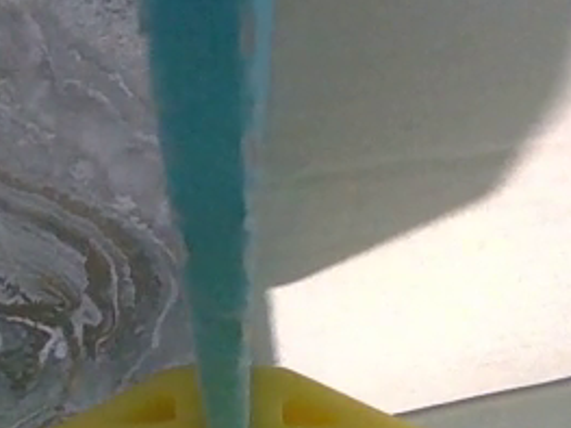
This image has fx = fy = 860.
direct distance pixel <94, 227>–pixel <81, 107> (meters) = 0.03
pixel <81, 107> distance from lens (meters) = 0.23
pixel <66, 74> z-depth (meters) = 0.23
distance from camera to pixel <124, 331> (meters) = 0.24
Distance (pixel <53, 179>, pixel <140, 133>) (meters) = 0.03
depth to pixel <70, 389> (meters) = 0.23
pixel <53, 179> depth (meters) = 0.23
pixel <140, 133> depth from viewpoint (meters) = 0.24
